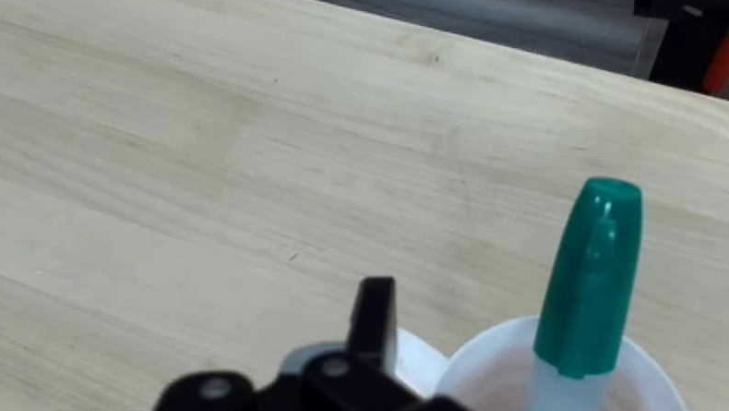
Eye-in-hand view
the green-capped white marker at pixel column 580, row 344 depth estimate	16.2 centimeters.
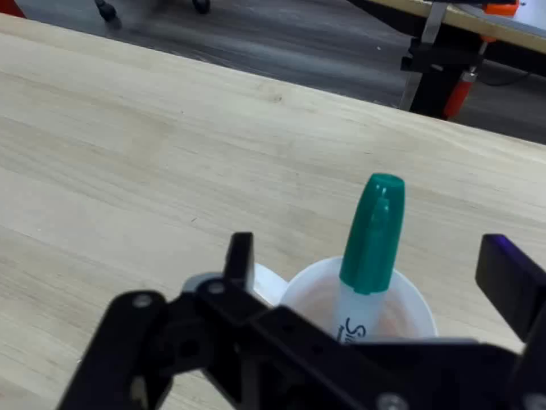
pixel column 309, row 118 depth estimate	33.7 centimeters.
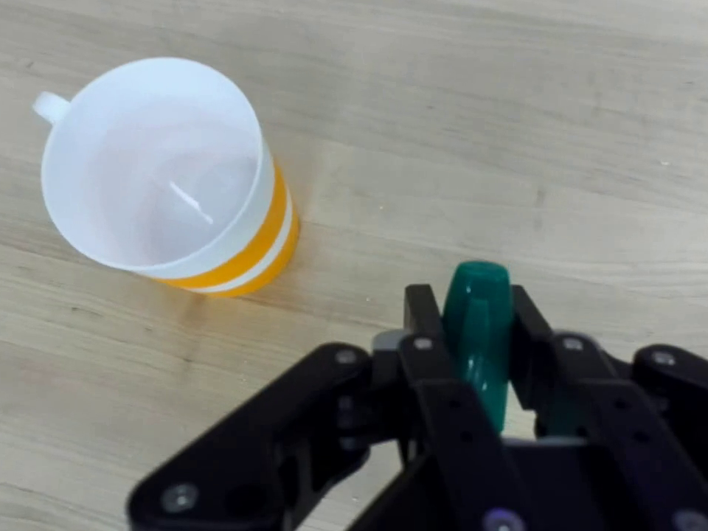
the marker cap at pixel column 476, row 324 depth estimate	14.8 centimeters.
